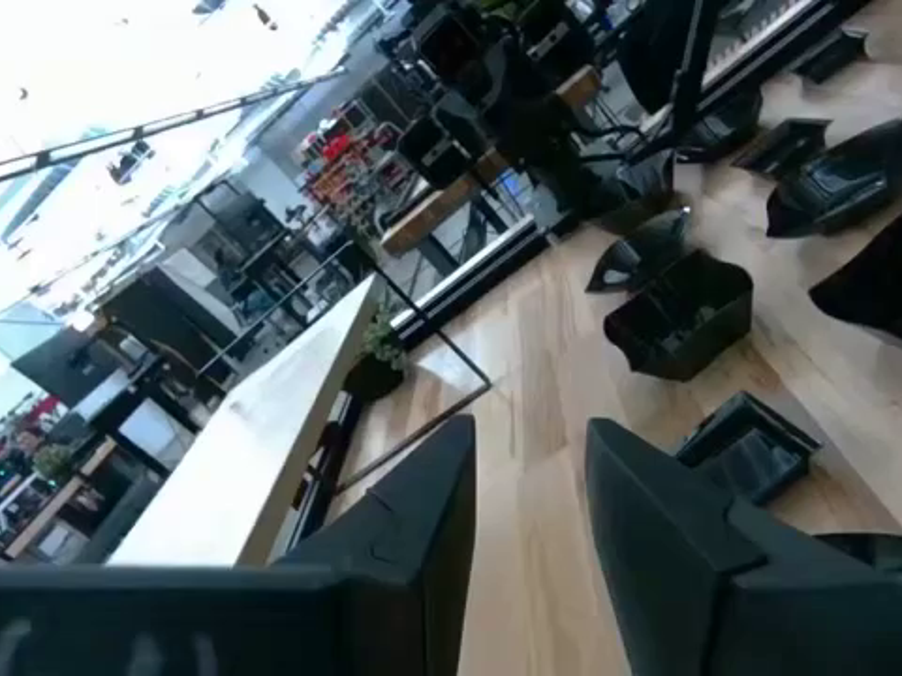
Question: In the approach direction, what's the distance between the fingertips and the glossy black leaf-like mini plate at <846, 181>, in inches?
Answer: 13.1

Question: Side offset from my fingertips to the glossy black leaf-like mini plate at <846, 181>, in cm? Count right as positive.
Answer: +23.8

